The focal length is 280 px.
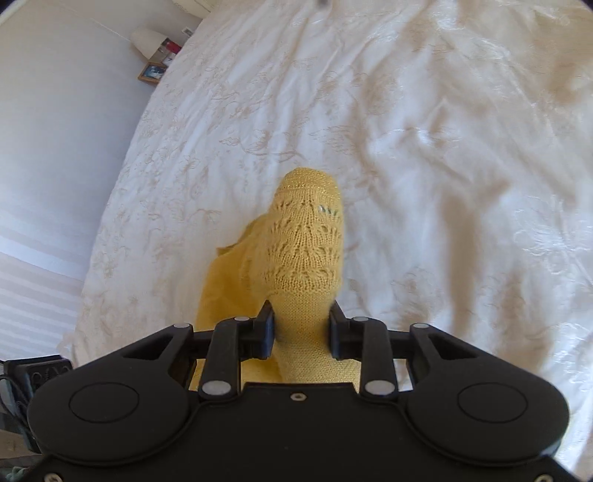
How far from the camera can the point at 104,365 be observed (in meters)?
0.054

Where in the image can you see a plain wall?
(63, 122)

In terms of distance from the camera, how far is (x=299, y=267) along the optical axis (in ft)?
0.432

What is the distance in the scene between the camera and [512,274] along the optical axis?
0.457ft

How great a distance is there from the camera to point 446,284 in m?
0.166

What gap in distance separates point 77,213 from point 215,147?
1.146 m

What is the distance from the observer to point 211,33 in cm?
71.2

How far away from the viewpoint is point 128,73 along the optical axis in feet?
3.816

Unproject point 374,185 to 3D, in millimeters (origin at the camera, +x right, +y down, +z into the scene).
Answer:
(59, -50, 216)

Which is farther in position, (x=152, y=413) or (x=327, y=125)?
(x=327, y=125)

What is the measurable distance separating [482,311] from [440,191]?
0.092 meters

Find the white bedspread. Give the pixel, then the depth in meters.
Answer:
(426, 167), 0.194 meters

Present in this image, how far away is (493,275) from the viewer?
14.8cm

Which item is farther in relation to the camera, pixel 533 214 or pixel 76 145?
pixel 76 145

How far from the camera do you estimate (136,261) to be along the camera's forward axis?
0.454 metres

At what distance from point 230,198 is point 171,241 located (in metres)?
0.139

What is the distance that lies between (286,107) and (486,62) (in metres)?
0.241

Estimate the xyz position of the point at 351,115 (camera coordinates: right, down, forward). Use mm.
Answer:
(49, -130, 249)

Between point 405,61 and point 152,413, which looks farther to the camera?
point 405,61
